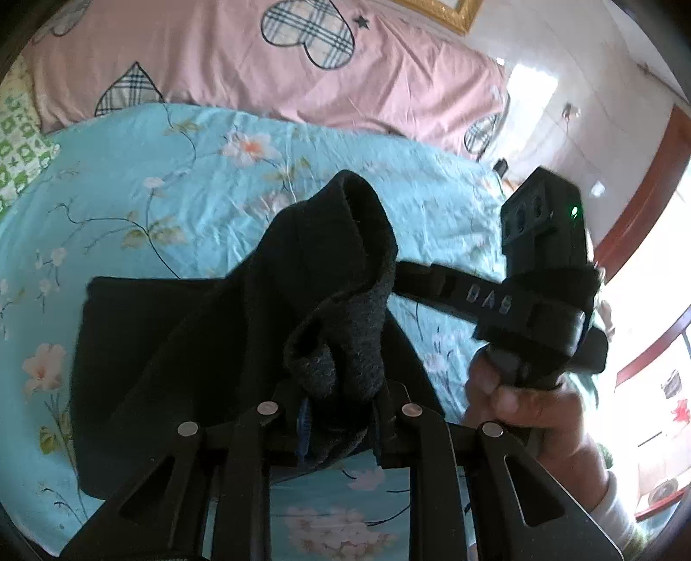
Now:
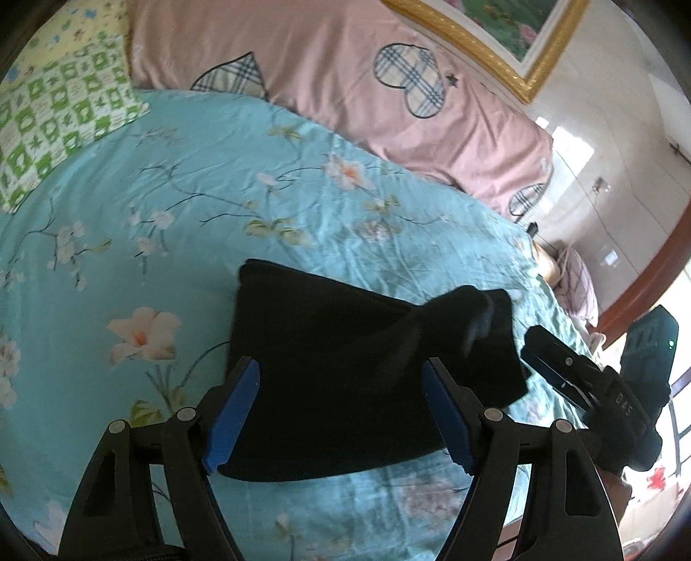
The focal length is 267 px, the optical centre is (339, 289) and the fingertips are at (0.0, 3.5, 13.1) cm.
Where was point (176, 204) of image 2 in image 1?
[70, 237]
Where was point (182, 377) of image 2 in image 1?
[66, 402]
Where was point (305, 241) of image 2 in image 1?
[180, 237]
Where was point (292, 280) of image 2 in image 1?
[113, 293]
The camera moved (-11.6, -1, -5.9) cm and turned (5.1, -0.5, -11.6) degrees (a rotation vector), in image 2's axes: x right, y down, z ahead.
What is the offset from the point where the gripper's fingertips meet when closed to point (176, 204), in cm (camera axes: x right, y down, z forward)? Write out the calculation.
Same point in image 1: (70, 237)
Lens distortion: too large to triangulate
Depth by eye: about 25.6 cm
Right of the camera: about -18.9 cm
Down from the camera: about -9.9 cm
Offset = (right, down, depth) - fingertips = (-18.9, -9.9, 25.6) - (0.0, 3.5, 13.1) = (-18.9, -13.4, 12.5) cm
Between the fingers? no
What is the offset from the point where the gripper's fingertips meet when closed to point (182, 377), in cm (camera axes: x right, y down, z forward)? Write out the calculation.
Same point in image 1: (66, 402)
Lens distortion: too large to triangulate
Depth by eye: about 16.3 cm
Right of the camera: about -11.5 cm
Down from the camera: about 6.4 cm
Offset = (right, down, depth) - fingertips = (-11.5, 6.4, 16.3) - (0.0, 3.5, 13.1) = (-11.5, 2.9, 3.2) cm
Between the fingers? no
